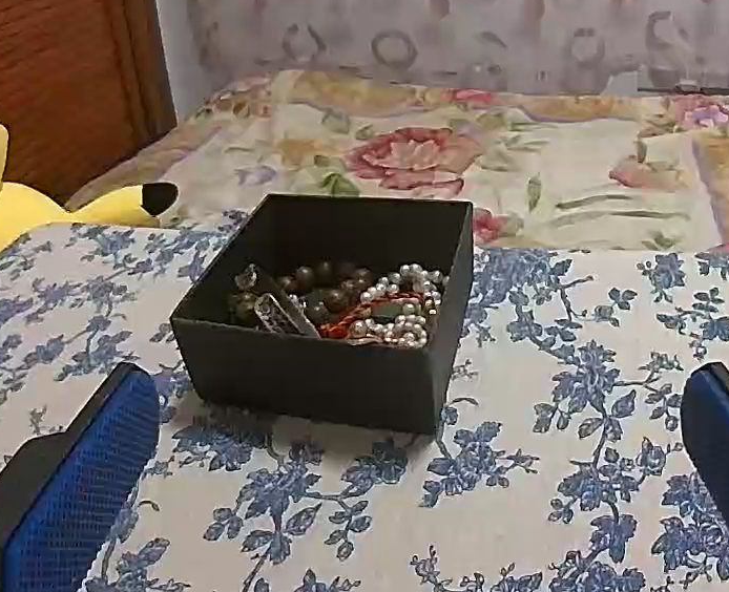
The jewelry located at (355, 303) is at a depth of 0.367 metres.
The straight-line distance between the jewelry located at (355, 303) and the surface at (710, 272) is 0.220 metres.
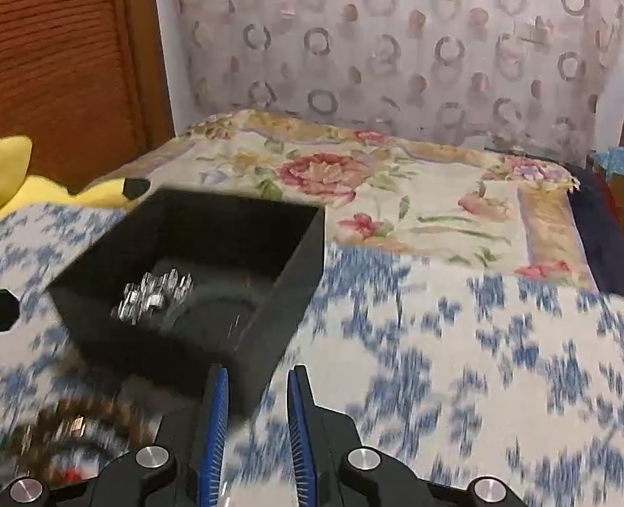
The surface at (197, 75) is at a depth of 2.146 metres.
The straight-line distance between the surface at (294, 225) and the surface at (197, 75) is 2.215 metres.
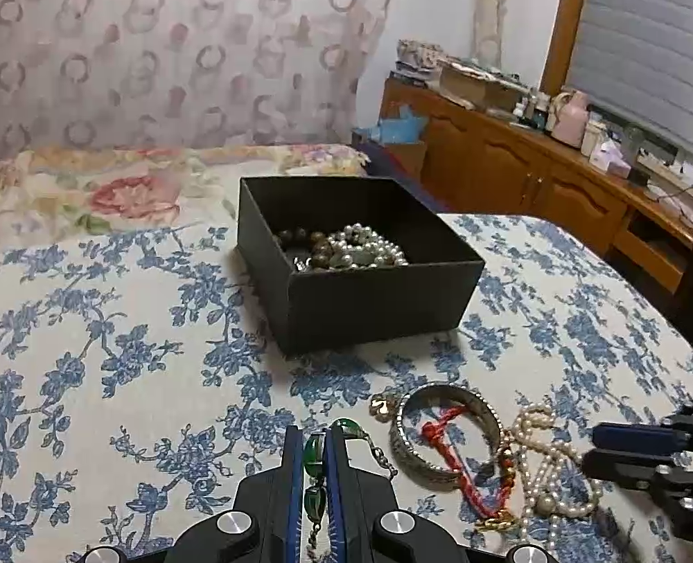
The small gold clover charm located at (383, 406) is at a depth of 0.219 metres.
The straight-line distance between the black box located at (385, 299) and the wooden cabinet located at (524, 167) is 1.526 metres.
